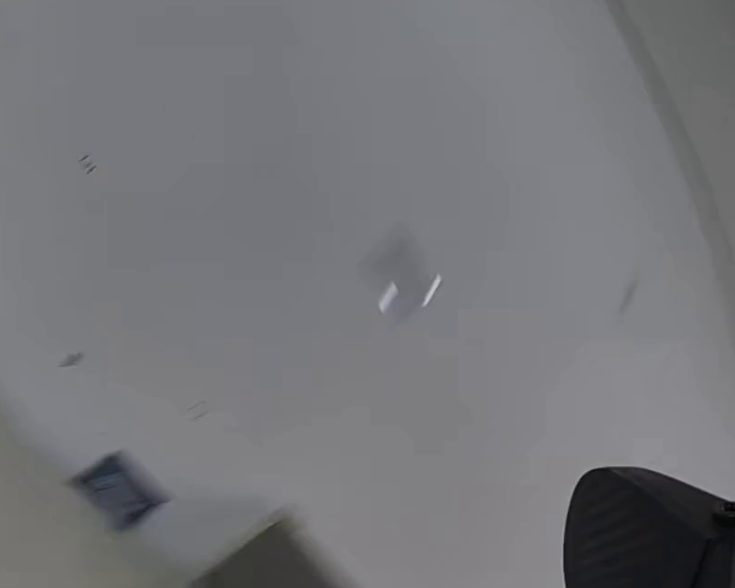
The point at (237, 124) is more remote from the camera than the point at (90, 555) by 42.5 cm.
From the lens, the point at (100, 293) is about 102.2 cm away.
Seen from the camera, of the point at (277, 302) and the point at (717, 350) the further one is the point at (717, 350).
The actual distance between the point at (100, 293) and the point at (717, 350) is close to 277.6 cm.
Looking at the point at (339, 292) and the point at (15, 300), the camera sits closer to the point at (15, 300).
